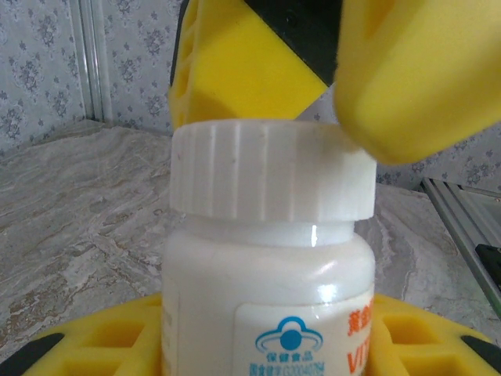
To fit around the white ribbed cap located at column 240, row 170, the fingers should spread 15 mm.
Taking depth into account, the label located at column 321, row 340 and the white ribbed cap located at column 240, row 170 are 29 mm apart.
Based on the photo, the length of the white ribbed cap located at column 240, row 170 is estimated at 38 mm.
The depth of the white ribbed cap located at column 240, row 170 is 47 mm.
